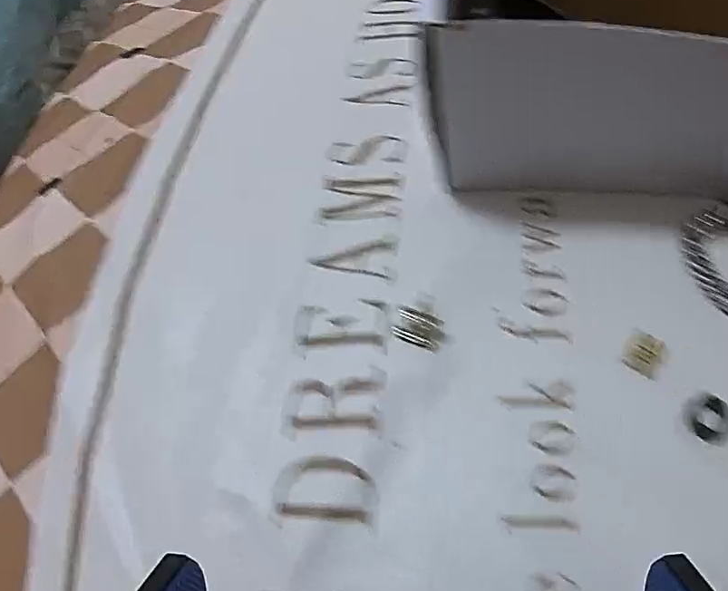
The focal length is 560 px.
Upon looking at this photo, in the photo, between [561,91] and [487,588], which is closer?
[487,588]

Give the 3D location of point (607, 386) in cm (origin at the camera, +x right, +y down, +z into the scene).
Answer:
(7.0, 2.5, 14.8)

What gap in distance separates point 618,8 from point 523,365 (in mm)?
194

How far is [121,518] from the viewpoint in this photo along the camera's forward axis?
6.10 inches

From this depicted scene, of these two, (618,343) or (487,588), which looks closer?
(487,588)

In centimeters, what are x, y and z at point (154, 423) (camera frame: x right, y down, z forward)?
(-7.0, 3.9, 17.0)

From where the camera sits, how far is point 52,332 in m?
0.203

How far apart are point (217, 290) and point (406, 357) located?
74 mm

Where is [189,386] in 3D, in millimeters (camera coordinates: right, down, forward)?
(-58, 28, 175)

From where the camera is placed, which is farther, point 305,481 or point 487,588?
point 305,481

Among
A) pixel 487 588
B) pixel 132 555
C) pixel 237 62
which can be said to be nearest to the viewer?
pixel 487 588

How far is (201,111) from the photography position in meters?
0.259

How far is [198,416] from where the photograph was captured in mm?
169

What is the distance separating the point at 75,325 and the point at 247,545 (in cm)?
11.7

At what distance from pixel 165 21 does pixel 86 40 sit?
0.156 meters

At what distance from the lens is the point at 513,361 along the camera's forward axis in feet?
0.518

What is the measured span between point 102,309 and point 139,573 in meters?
0.103

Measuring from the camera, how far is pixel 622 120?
0.156 m

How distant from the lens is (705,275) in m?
0.161

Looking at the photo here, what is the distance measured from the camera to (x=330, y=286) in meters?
0.185

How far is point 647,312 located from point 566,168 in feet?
0.186

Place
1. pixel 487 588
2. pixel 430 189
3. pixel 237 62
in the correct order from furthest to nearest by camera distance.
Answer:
1. pixel 237 62
2. pixel 430 189
3. pixel 487 588

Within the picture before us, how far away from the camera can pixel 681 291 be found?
0.160 meters
